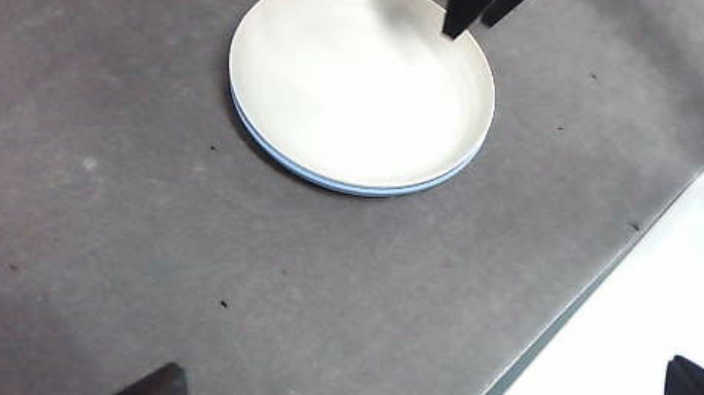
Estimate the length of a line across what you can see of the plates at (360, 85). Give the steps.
True span ≈ 20.6 cm
Edges: (229, 85), (494, 85)
Span in the image = 494 - 229 = 265 px
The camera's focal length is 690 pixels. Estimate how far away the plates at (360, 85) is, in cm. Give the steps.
Depth = focal length * true span / span in the image = 690 * 20.6 / 265 = 53.6 cm
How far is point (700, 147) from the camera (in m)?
0.628
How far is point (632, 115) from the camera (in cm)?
62.9
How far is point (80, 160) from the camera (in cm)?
46.5
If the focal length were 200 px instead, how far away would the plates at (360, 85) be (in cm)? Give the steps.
Depth = focal length * true span / span in the image = 200 * 20.6 / 265 = 15.5 cm
